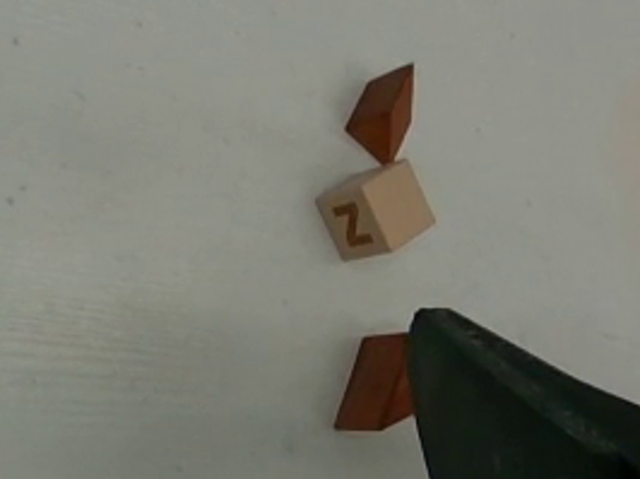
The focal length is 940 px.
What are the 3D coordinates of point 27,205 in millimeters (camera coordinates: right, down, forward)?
(-104, -12, 322)

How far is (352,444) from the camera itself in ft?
1.287

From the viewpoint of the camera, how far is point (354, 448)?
0.393 m

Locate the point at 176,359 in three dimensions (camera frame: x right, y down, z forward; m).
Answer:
(-0.054, 0.045, 0.347)

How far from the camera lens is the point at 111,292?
335 mm

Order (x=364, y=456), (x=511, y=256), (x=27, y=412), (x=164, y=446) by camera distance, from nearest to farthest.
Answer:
(x=27, y=412) < (x=164, y=446) < (x=364, y=456) < (x=511, y=256)

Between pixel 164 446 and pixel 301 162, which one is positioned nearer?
pixel 164 446

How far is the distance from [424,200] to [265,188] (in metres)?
0.067

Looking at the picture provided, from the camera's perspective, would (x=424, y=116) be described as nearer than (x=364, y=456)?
No

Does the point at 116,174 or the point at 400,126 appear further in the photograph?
the point at 400,126

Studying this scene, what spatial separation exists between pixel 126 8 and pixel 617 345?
0.306 m

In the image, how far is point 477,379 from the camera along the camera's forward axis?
123mm

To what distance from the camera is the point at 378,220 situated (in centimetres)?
38.6

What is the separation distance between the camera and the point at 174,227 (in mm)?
356

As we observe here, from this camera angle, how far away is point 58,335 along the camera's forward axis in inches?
12.63

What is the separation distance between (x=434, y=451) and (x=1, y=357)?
206 millimetres

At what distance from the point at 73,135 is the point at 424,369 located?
0.225 m

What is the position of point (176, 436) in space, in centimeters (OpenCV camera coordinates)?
(-5.3, 7.2, 34.2)

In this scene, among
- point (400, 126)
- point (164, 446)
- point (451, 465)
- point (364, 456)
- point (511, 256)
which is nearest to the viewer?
point (451, 465)

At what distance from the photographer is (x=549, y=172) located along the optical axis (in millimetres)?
500

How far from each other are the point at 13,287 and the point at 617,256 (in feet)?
1.093

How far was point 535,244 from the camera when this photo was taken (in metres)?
0.484

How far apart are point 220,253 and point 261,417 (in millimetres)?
65
